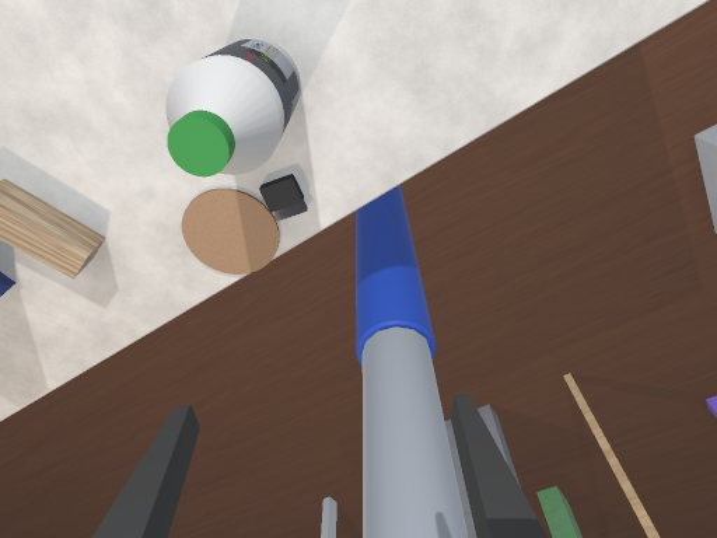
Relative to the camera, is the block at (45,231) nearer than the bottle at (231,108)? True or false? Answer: False.
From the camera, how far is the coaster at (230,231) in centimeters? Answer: 42.1 centimetres.
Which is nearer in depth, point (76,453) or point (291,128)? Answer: Point (291,128).
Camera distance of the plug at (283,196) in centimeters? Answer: 39.2 centimetres.
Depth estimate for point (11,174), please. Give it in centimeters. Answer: 39.2 centimetres.
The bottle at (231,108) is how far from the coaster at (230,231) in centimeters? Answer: 20.6 centimetres.
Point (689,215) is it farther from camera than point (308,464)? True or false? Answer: False.
